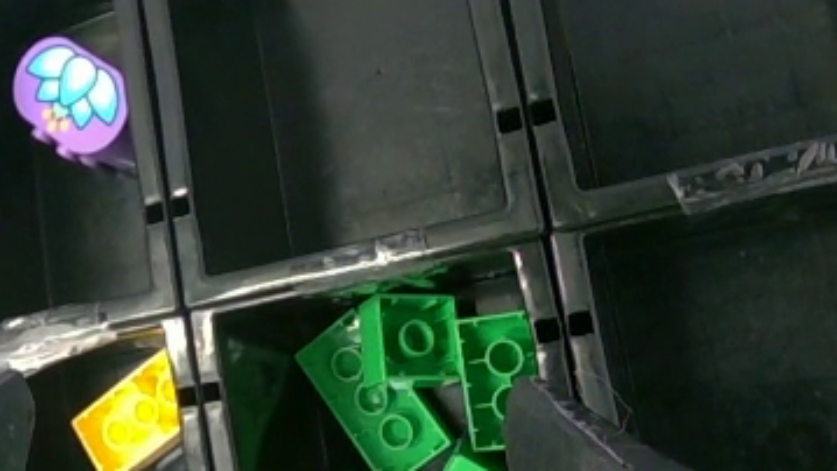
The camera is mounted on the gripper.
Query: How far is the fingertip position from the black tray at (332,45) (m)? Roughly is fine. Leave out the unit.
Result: 0.25
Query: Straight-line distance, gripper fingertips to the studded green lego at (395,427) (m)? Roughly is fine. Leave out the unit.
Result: 0.20
